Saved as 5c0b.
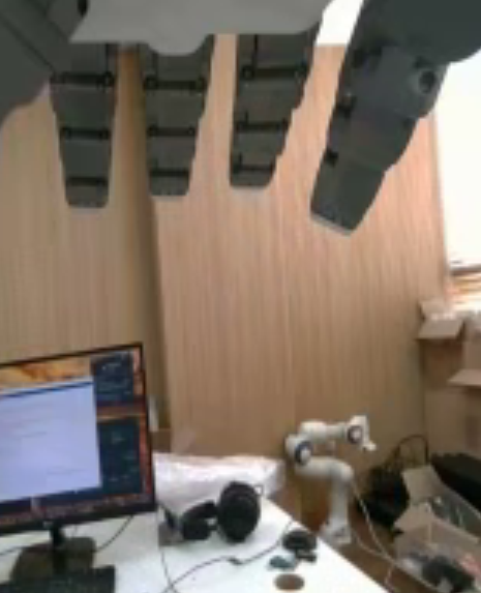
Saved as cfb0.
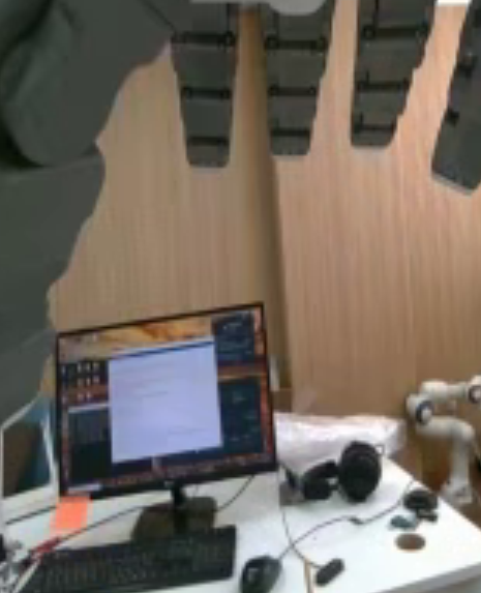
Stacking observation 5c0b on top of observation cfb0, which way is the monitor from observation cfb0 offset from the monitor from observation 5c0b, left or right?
right

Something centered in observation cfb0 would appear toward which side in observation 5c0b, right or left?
left

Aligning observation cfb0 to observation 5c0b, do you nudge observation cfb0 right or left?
left

